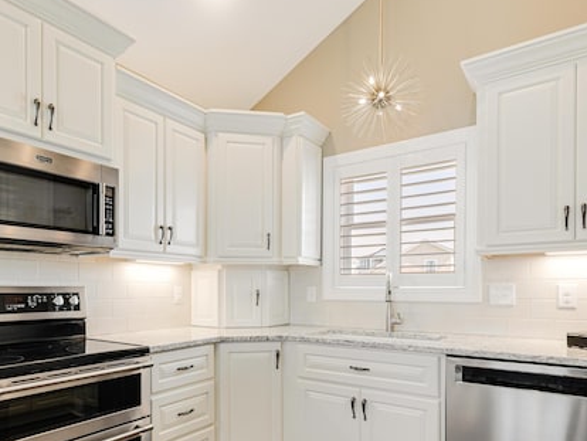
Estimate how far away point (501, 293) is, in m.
2.674
